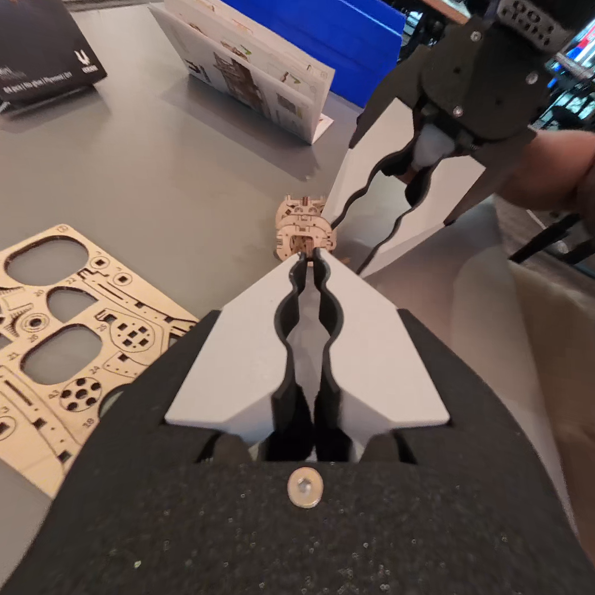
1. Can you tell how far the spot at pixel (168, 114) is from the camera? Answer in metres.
Approx. 0.280m
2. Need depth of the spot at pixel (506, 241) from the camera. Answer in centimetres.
Approx. 179.4cm
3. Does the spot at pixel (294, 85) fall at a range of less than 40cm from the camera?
Yep
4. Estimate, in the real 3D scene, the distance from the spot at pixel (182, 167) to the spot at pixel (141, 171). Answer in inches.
Approx. 1.3in
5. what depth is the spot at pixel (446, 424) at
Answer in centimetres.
Approx. 6.4cm
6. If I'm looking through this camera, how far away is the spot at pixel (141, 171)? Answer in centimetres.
Approx. 23.0cm
